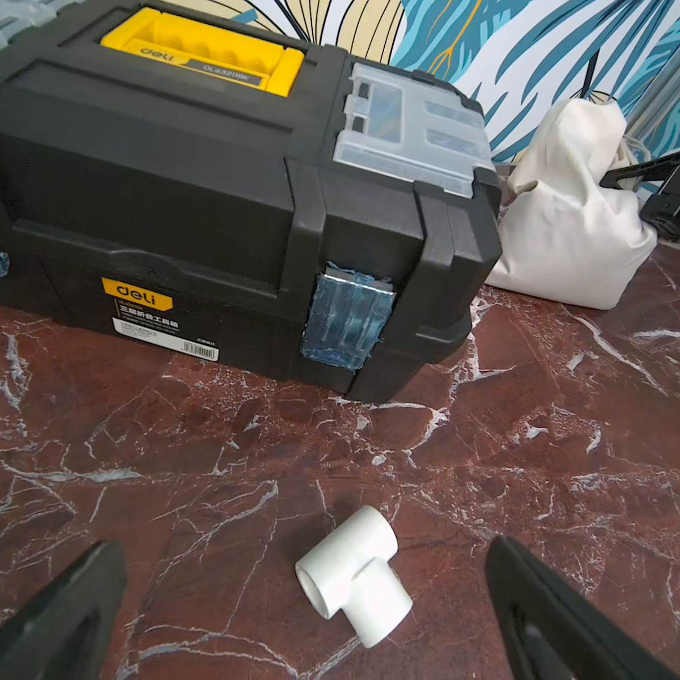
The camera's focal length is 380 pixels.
Q: Give the depth of the bag relative to the camera. I need it in inches.
A: 15 in
Q: What does the white pipe tee measure across, in inches?
A: 2 in
Q: What depth does the camera see the white pipe tee at, in inches?
A: 9 in
